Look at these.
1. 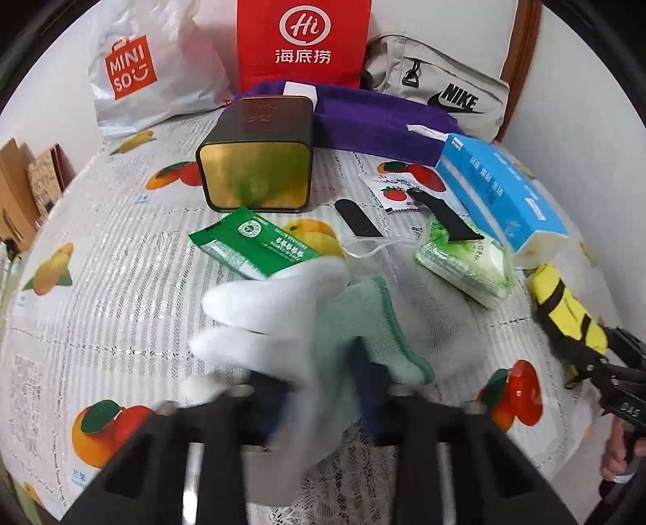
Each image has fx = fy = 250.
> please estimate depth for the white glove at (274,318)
4.1 inches
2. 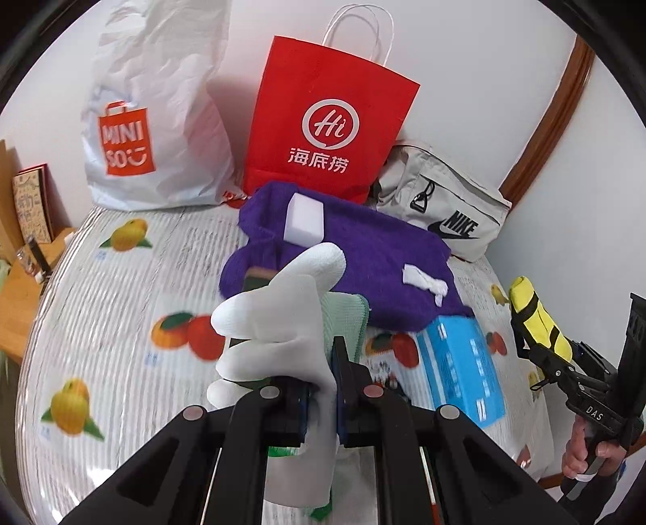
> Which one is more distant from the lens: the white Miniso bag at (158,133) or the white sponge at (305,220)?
The white sponge
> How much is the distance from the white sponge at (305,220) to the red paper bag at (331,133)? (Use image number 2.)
5.6 inches
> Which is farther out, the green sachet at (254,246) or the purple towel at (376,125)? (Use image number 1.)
The purple towel
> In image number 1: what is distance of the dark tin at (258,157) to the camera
5.7 inches
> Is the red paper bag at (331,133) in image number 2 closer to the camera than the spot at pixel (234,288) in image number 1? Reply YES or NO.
NO
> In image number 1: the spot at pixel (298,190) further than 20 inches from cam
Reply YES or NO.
NO
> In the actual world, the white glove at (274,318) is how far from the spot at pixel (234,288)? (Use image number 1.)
1.0 inches
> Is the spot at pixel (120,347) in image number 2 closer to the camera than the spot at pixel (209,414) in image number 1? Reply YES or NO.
NO
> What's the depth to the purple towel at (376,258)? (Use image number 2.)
15.4 inches
